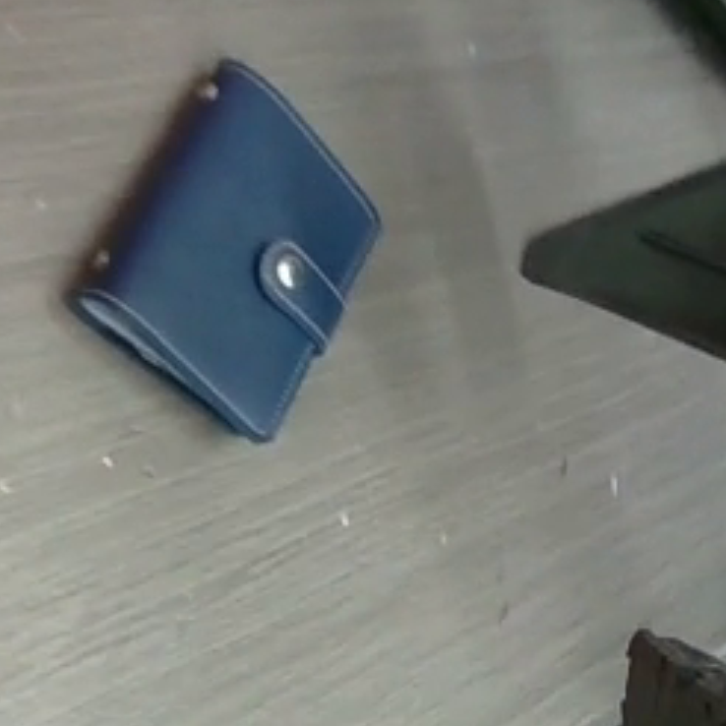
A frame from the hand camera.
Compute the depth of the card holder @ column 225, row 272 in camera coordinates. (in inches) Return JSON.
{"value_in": 14.2}
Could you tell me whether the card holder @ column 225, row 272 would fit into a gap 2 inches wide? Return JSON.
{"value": false}
